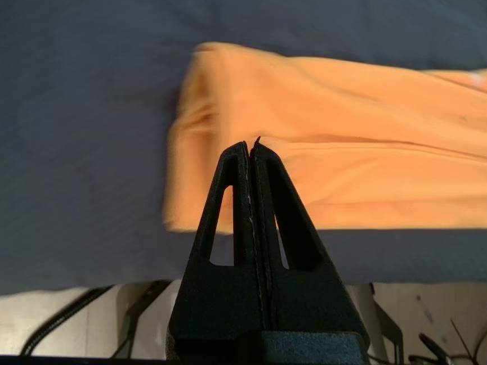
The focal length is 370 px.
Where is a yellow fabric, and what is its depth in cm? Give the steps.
Pixel: (414, 149)
Opposite edges: (369, 65), (369, 228)
Size in the image = 228 - 65 = 163 px
Real size ≈ 12.7 cm
Distance from the camera = focal length · real size / size in the image = 370 · 12.7 / 163 = 28.8 cm
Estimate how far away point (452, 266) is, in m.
0.357
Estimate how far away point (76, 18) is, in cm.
23.0
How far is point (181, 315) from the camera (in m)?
0.073
